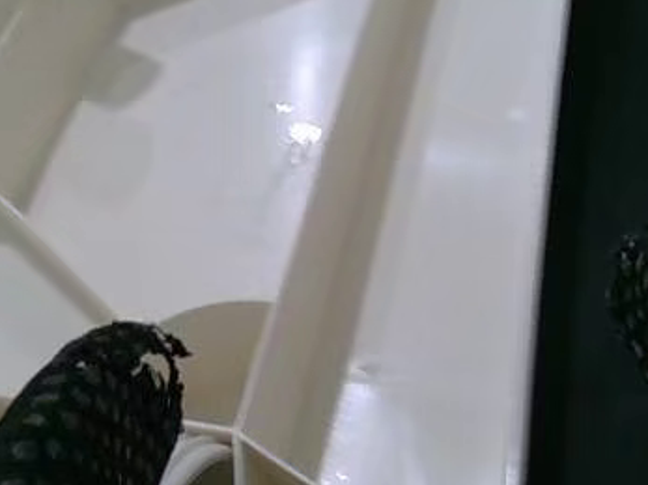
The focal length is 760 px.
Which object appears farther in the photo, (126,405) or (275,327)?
(275,327)

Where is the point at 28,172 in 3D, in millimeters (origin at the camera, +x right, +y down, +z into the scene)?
(-88, -21, 226)

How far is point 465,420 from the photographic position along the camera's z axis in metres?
0.152

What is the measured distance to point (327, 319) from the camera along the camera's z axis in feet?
0.560

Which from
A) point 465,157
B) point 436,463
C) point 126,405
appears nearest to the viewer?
point 126,405

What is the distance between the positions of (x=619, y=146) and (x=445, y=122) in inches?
1.98

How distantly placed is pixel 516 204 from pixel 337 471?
83 mm

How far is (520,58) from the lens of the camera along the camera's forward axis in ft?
0.731

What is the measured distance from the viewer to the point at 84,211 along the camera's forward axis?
0.215 meters

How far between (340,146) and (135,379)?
115 mm

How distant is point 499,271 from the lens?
0.583 ft

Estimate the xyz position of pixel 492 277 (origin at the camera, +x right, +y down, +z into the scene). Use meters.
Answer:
(0.039, 0.008, 0.177)

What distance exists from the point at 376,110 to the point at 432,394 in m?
0.087

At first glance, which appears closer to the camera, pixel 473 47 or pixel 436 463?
pixel 436 463

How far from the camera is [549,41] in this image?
226 mm

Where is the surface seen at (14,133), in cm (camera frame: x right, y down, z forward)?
(-9.2, -3.2, 22.8)

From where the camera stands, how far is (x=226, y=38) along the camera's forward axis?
0.826 ft

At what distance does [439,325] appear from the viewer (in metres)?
0.170

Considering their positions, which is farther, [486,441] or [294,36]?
[294,36]

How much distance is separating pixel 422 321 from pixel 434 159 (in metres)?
0.051

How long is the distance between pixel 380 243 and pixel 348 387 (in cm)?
4.2

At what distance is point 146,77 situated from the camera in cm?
24.7

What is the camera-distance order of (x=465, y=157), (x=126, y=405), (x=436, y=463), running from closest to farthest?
(x=126, y=405) < (x=436, y=463) < (x=465, y=157)
